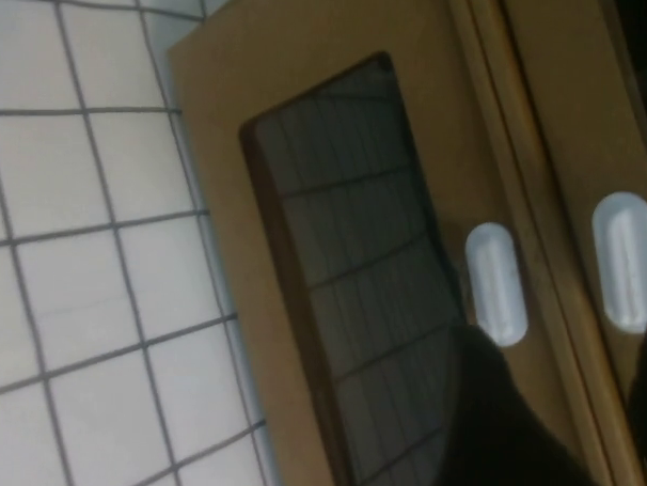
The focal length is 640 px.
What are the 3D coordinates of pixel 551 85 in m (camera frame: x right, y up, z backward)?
(0.068, 0.047, -0.196)

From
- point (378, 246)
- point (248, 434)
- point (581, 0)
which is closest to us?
point (581, 0)

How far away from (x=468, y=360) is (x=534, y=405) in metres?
0.126

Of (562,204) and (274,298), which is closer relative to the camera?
(562,204)

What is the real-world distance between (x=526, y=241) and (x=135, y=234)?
0.534ft

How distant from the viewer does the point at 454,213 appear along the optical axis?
21.9cm

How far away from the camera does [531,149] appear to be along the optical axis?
0.200 metres

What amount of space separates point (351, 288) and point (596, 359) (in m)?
0.095

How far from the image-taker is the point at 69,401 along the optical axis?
0.239m

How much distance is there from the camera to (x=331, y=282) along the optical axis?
0.262 meters

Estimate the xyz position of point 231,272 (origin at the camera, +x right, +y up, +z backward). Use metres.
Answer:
(-0.042, -0.014, -0.293)

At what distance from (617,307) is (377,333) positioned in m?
0.091

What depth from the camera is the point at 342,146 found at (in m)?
0.251

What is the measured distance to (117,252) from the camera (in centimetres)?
27.0

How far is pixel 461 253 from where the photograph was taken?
0.723 ft

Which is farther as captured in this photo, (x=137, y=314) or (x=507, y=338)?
(x=137, y=314)

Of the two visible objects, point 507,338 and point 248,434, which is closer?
point 507,338

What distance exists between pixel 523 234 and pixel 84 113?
0.190 m

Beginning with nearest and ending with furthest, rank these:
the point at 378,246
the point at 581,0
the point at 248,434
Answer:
the point at 581,0, the point at 378,246, the point at 248,434

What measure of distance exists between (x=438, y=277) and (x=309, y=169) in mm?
71

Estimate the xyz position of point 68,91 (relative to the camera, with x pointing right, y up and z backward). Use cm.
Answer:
(-10.9, 6.5, -27.7)

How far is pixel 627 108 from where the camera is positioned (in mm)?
185

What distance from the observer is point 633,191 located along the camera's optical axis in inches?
7.31
